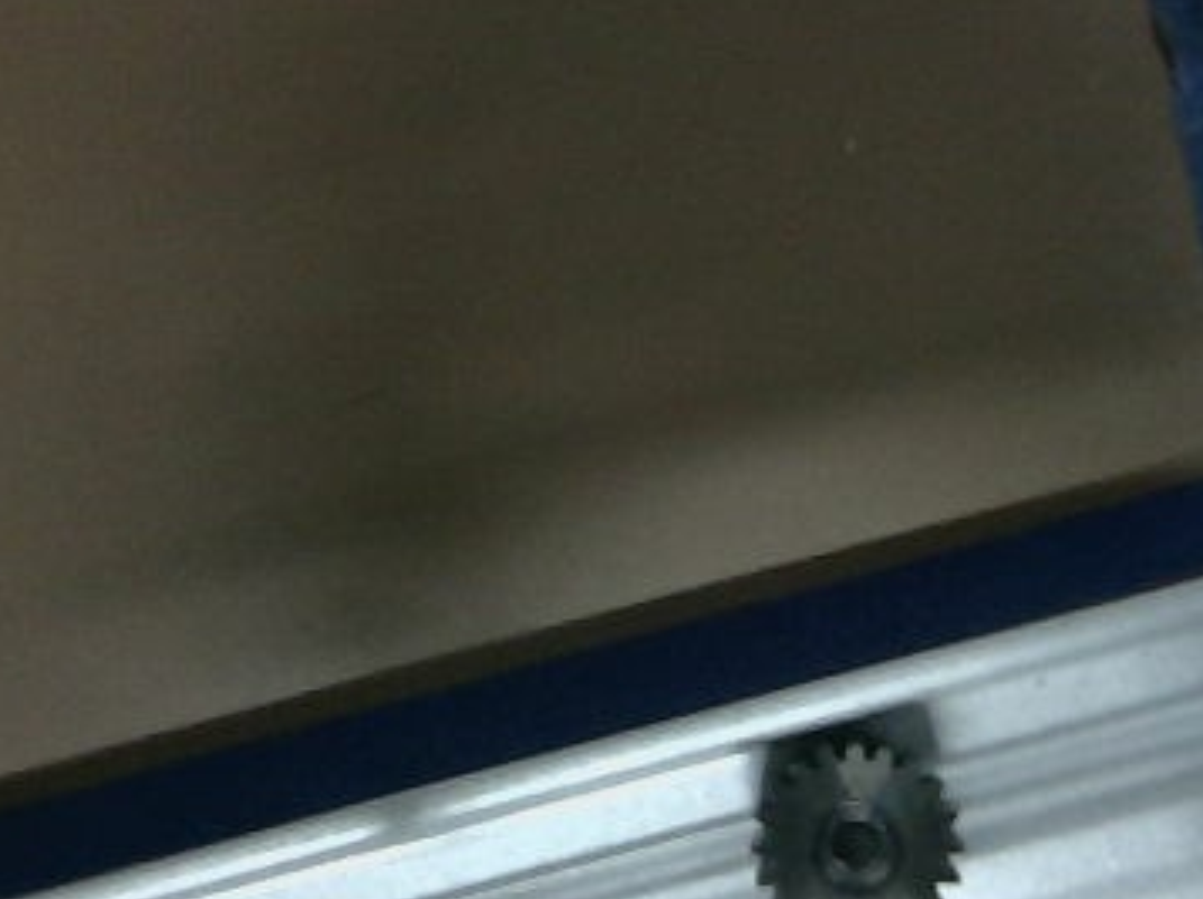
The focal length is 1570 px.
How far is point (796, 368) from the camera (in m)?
0.165
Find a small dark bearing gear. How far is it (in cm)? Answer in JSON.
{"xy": [854, 846], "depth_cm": 16.1}
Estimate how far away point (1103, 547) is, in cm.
16.8
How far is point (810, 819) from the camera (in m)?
0.157
